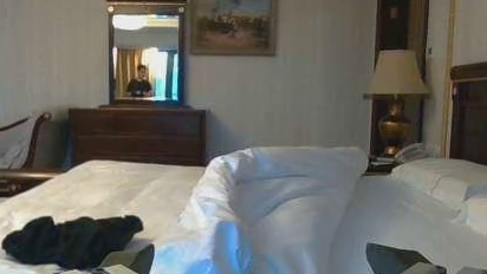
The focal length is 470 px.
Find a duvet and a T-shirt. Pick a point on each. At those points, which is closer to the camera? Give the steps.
Duvet: at (268, 211), depth ~ 117.0 cm
T-shirt: at (72, 239), depth ~ 106.0 cm
Depths: 106.0 < 117.0
Closer: T-shirt
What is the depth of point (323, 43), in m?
4.34
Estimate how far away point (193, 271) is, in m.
0.70
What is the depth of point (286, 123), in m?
4.42
